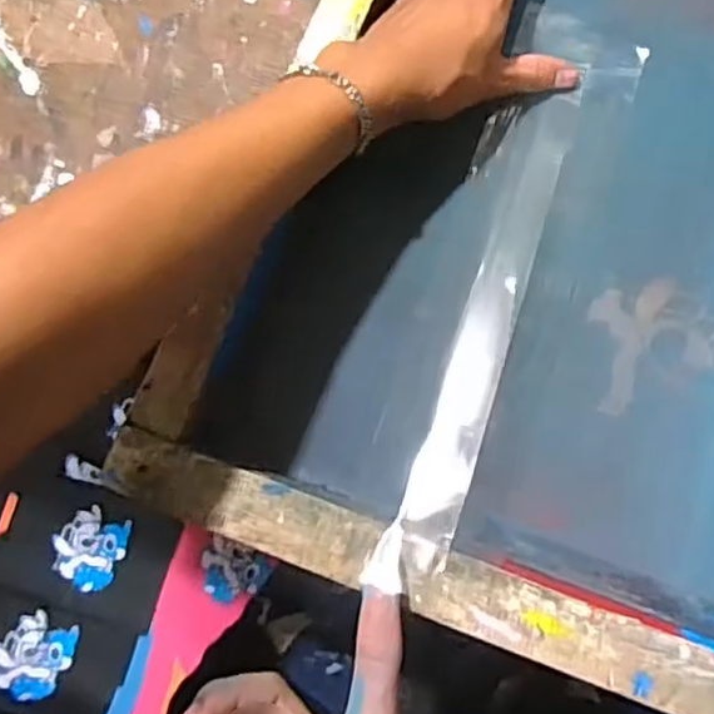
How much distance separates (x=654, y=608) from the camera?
39.5 cm

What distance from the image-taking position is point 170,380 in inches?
15.60

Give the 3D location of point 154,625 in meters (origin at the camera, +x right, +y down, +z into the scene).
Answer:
(-0.237, 0.311, 1.048)

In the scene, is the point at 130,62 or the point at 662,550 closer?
the point at 662,550

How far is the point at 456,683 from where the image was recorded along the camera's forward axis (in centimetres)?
48.1

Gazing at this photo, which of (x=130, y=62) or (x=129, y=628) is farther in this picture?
(x=129, y=628)

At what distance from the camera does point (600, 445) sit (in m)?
0.402

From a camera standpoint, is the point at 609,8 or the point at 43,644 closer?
the point at 609,8

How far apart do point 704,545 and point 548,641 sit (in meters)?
0.098

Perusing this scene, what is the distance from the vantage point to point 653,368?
408 mm

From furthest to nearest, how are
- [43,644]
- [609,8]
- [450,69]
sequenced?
[43,644], [609,8], [450,69]

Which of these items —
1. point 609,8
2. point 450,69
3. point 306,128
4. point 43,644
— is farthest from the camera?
point 43,644

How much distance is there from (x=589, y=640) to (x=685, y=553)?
0.074 m

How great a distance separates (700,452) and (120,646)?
2.764ft

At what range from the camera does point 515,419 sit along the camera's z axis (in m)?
0.402

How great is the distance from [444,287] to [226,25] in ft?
0.737

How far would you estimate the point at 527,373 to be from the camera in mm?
407

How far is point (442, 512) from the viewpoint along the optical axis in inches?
14.43

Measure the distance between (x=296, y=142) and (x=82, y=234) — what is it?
4.02 inches

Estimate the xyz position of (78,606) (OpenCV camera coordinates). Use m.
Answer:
(-0.333, 0.291, 1.063)

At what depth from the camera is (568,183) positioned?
42.6cm

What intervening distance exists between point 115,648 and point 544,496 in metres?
0.799

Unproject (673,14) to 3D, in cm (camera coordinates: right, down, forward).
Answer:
(19.2, -20.7, 43.4)
